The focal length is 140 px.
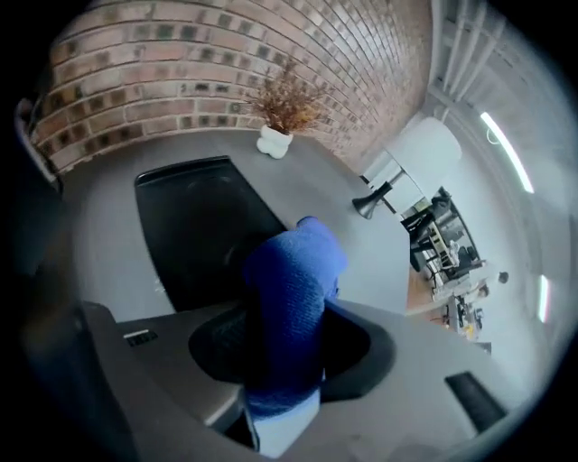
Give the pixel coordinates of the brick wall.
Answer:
(180, 72)

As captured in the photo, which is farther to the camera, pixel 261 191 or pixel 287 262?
pixel 261 191

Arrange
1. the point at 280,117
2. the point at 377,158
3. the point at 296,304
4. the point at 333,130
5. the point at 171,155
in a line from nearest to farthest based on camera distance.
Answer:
1. the point at 296,304
2. the point at 171,155
3. the point at 280,117
4. the point at 333,130
5. the point at 377,158

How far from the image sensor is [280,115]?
0.961 ft

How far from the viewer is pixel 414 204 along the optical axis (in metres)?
2.377

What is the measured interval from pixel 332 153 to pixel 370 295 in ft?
2.458

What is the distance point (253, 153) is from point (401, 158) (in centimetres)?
40.8

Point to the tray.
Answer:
(195, 226)

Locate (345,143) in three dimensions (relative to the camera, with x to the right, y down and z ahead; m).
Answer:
(0.591, -0.905, 1.252)

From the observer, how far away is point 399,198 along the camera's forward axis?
8.411ft

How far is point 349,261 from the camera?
29.7 cm

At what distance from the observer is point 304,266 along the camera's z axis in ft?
0.289

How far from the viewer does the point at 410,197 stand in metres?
2.387

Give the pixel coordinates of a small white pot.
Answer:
[274, 141]

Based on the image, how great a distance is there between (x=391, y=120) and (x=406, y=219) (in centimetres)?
146.7

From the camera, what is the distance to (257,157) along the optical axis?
371 millimetres

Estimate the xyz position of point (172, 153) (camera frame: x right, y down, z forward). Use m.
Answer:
(-0.284, -0.183, 0.245)

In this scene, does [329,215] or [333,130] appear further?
[333,130]

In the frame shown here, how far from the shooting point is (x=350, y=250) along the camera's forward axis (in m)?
0.319

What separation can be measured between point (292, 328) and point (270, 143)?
42.9cm
